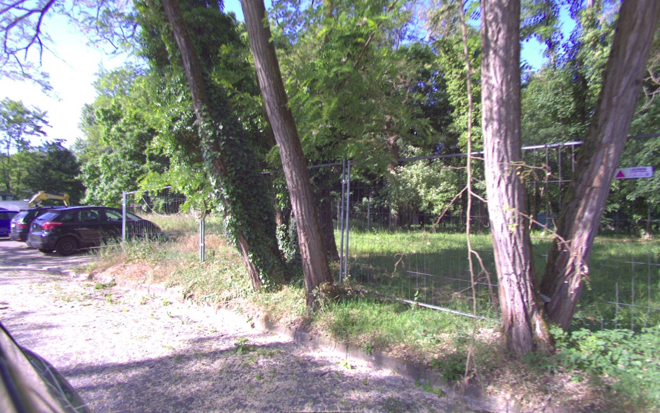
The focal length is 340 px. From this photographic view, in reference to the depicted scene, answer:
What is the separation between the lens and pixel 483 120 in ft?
7.76

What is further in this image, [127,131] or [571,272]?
[127,131]

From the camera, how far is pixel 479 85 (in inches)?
92.0

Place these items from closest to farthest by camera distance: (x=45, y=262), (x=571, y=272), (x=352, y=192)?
(x=352, y=192) → (x=571, y=272) → (x=45, y=262)

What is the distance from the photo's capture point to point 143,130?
32585 millimetres

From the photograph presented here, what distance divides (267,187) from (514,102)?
12.5 feet

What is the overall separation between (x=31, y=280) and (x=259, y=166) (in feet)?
19.3

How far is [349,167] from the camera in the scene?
16.3 ft

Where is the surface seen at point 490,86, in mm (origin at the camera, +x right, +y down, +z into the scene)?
(1221, -856, 2535)

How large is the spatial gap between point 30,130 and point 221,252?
53.2 meters

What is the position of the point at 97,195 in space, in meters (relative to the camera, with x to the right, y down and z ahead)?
(-24.43, -1.06, 36.89)

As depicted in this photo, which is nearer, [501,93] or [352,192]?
[501,93]

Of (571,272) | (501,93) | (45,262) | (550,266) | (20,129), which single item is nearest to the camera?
(501,93)

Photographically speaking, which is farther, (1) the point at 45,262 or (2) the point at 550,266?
(1) the point at 45,262

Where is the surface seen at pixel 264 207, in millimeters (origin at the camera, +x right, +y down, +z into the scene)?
(-951, 32, 5392)

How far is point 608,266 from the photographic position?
7.47 m

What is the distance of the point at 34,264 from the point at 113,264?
375 centimetres

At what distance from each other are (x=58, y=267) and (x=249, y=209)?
24.4ft

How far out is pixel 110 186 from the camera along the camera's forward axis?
107 ft

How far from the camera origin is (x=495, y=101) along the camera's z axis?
100 inches

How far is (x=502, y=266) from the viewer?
7092 mm

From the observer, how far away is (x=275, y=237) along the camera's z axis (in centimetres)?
534

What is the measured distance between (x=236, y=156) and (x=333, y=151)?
1589 mm
